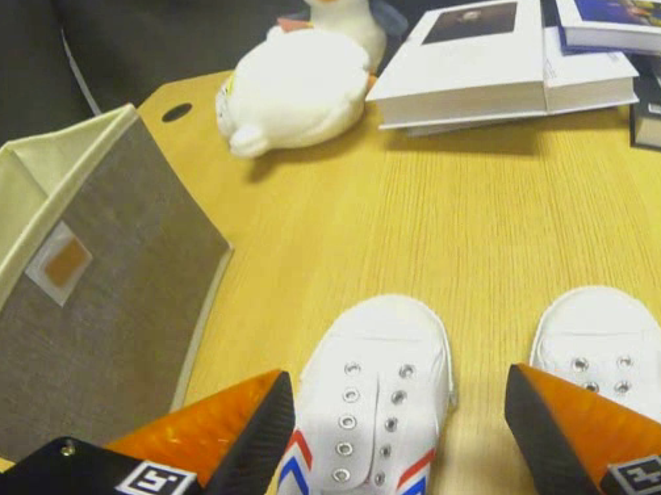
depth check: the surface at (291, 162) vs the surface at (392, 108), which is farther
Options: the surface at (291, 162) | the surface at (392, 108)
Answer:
the surface at (291, 162)
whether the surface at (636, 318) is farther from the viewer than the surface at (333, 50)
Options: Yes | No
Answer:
No
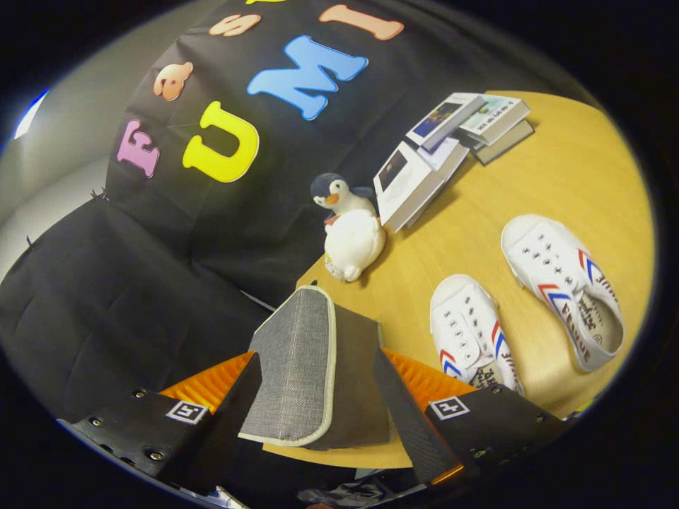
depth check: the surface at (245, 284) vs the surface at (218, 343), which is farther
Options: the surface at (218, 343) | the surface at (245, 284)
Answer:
the surface at (245, 284)
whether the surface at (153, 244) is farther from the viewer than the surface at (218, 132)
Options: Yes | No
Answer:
Yes
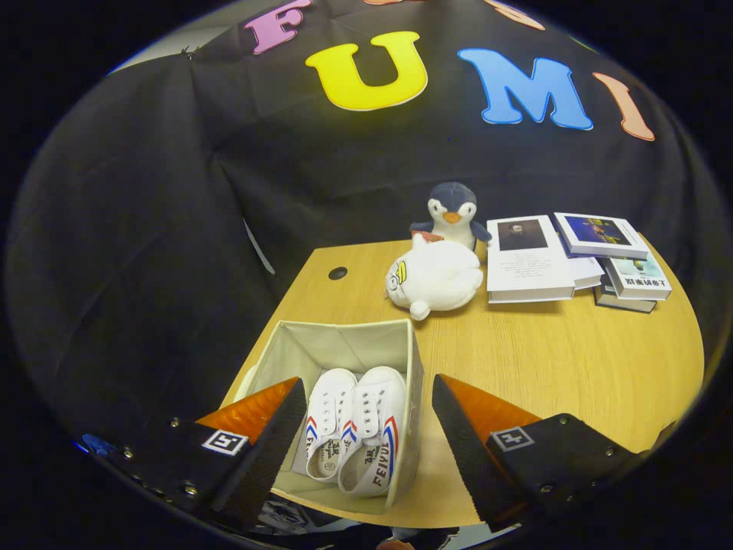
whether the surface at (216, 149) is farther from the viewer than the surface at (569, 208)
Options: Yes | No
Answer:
Yes
